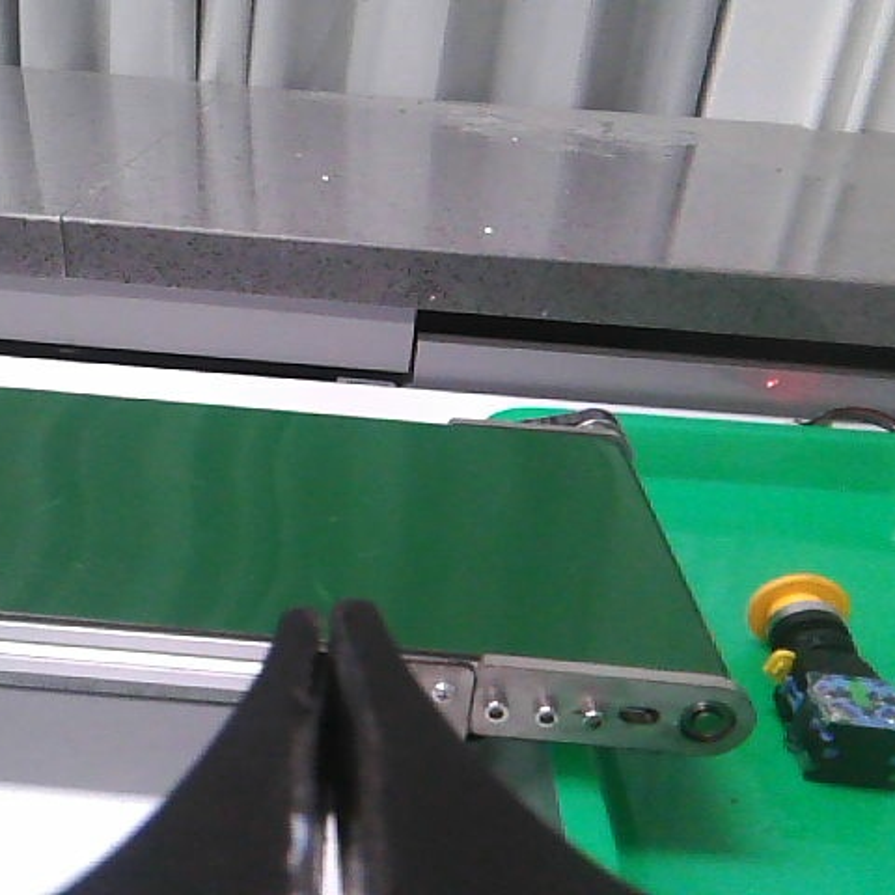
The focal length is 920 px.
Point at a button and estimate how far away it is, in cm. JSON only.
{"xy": [834, 677], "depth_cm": 32.8}
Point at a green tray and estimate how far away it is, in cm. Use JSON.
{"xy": [776, 483], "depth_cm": 49.6}
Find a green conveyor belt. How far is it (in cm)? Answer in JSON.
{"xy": [196, 504], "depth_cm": 33.5}
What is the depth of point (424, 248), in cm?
54.6
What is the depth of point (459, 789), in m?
0.074
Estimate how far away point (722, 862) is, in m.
0.291
